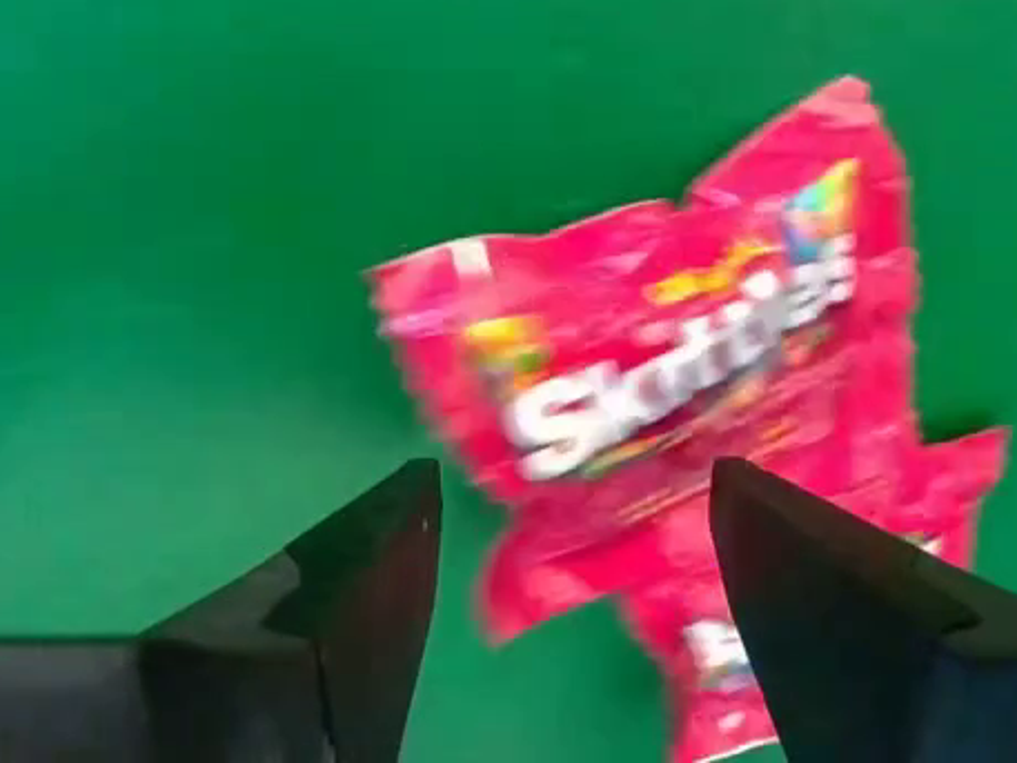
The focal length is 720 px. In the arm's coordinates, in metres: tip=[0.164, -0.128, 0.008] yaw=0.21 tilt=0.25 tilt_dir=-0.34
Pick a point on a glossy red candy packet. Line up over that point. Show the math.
Glossy red candy packet: at (670, 385)
Going straight down, the gripper lands at: (585, 494)
Gap right in the image ~ 0.010 m
Gap up in the image ~ 0.019 m
Image right, in the arm's axes = (cos(yaw), sin(yaw)) = (cos(0.21), sin(0.21)) = (0.978, 0.208)
Image up, in the arm's axes = (-sin(yaw), cos(yaw)) = (-0.208, 0.978)
Move = gap right * image right + gap up * image up = 0.010 * (0.978, 0.208) + 0.019 * (-0.208, 0.978) = (0.006, 0.021) m
New position = tip + move = (0.164, -0.128) + (0.006, 0.021) = (0.170, -0.107) m
Distance to move = sqrt(0.006**2 + 0.021**2) = 0.022 m
Lined up to begin with (within 0.02 m)? 0.022 >= 0.02, so no
